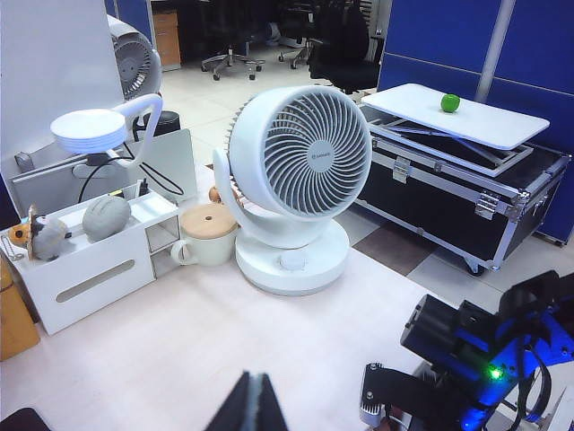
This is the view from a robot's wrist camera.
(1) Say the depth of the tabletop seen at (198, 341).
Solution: 59.9 cm
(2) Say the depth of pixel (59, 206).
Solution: 71.1 cm
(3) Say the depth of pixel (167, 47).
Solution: 436.0 cm
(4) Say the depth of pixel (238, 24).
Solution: 438.8 cm
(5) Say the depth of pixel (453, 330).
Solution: 39.6 cm
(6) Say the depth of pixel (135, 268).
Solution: 66.1 cm
